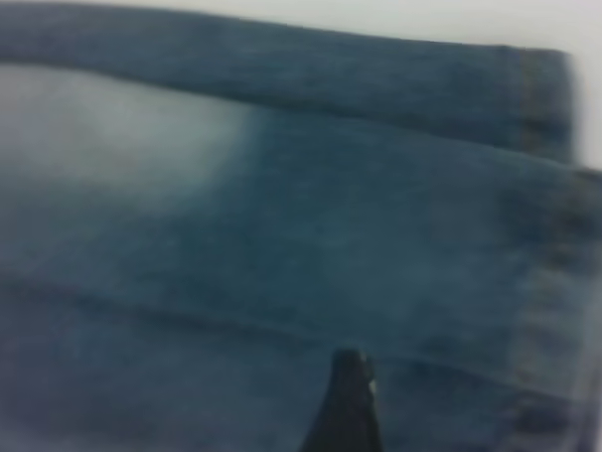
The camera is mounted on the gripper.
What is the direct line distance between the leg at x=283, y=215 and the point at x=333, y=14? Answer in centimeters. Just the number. 8.5
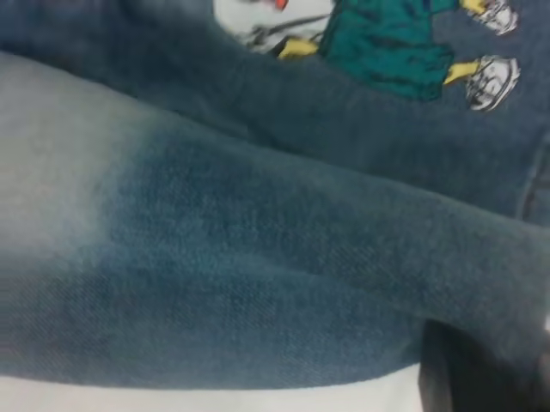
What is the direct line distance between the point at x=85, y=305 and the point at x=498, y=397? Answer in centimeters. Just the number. 10.1
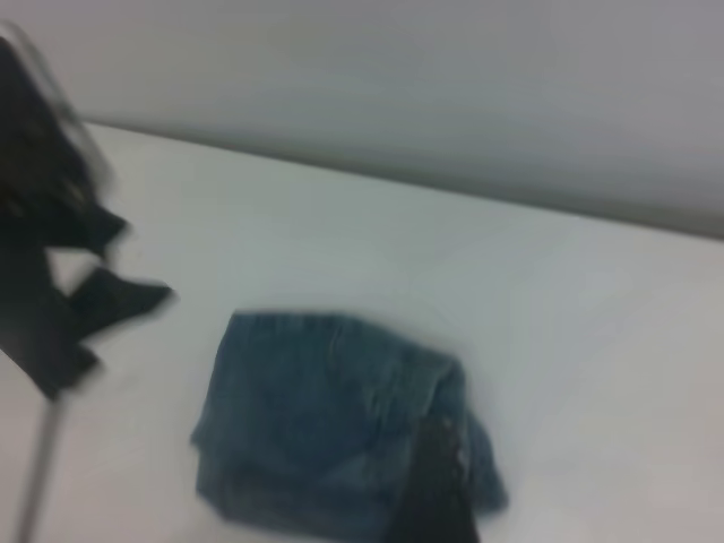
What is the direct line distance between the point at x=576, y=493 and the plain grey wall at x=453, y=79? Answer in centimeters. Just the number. 40.3
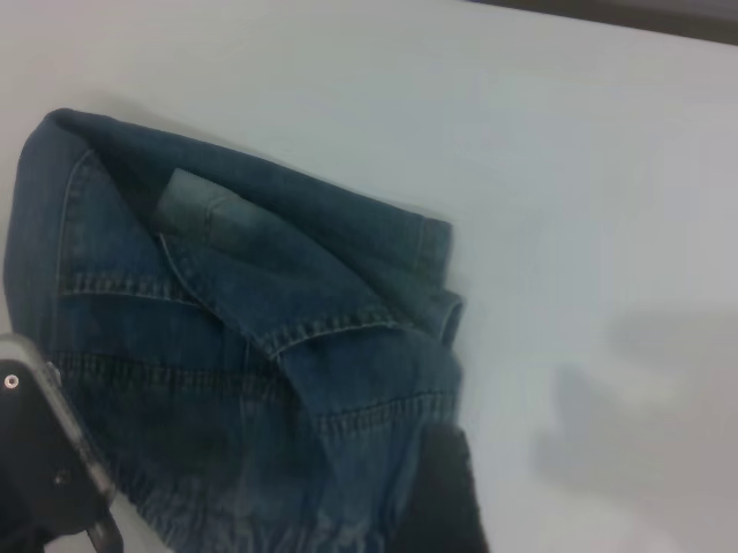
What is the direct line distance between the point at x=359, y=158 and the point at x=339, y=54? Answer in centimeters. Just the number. 7.0
